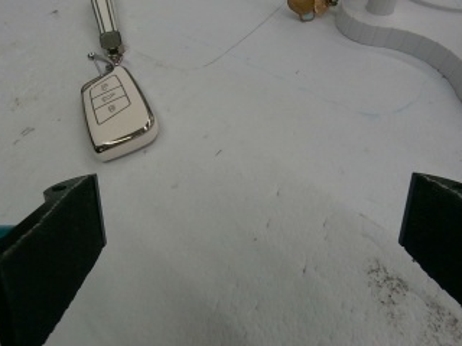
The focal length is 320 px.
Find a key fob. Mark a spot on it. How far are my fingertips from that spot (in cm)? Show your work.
Where the fingertips would meet: at (242, 190), depth ≈ 11.2 cm
Key fob: at (121, 120), depth ≈ 18.3 cm
Ahead = object depth - fingertip depth = 18.3 - 11.2 = 7.1 cm
Right of the fingertips ≈ -6.4 cm
Down from the fingertips ≈ -3.7 cm
Straight-line distance = √(ahead² + right² + down²) = √(7.1² + (-6.4)² + (-3.7)²) = 10.2 cm
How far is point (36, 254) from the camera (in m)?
0.06
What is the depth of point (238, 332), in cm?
13.4
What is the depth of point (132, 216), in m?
0.17
